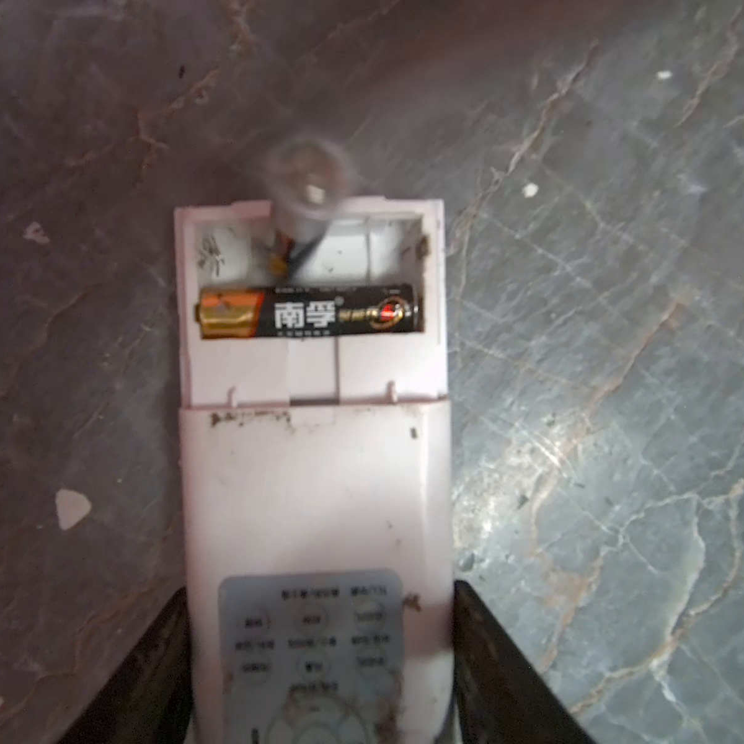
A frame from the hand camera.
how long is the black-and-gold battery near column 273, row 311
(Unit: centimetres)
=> It comes to about 4.4 cm.
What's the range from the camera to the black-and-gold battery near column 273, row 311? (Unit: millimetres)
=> About 82 mm.
